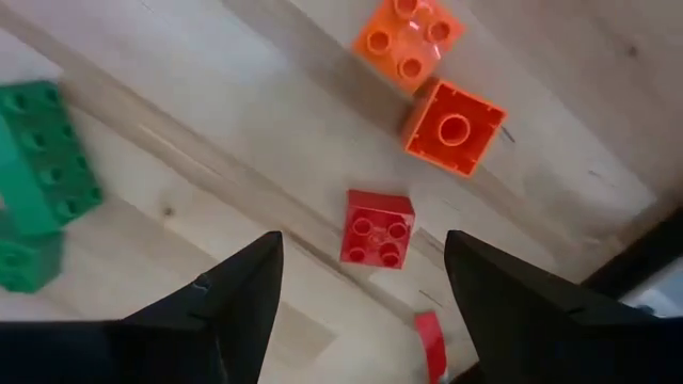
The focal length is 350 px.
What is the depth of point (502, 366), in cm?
7.8
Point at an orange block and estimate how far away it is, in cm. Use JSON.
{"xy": [454, 123], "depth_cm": 14.3}
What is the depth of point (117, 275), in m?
0.20
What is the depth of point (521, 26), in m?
0.15
